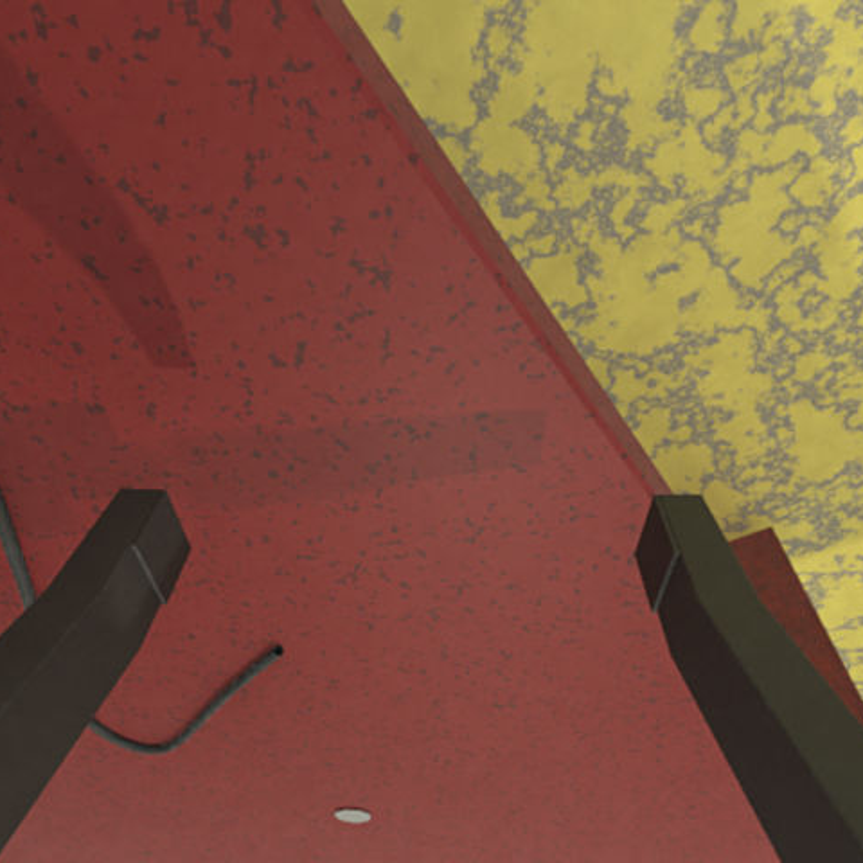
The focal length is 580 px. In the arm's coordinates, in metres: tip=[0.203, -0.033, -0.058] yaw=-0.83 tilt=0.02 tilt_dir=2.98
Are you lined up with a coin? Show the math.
Coin: pixel (353, 815)
Going straight down, the gripper lands at: (419, 424)
Error right in the picture ≈ -0.054 m
Error up in the picture ≈ -0.332 m
Picture right, in the arm's axes = (cos(yaw), sin(yaw)) = (cos(-0.83), sin(-0.83)) = (0.675, -0.738)
Picture up, in the arm's axes = (-sin(yaw), cos(yaw)) = (0.738, 0.675)
Move = error right × picture right + error up × picture up = -0.054 × (0.675, -0.738) + (-0.332) × (0.738, 0.675) = (-0.281, -0.184) m
Goal = tip + move = (0.203, -0.033) + (-0.281, -0.184) = (-0.078, -0.217) m
Length of the move = √((-0.281)² + (-0.184)²) = 0.336 m
Lined up (within 0.02 m)? 0.336 ≥ 0.02, so no
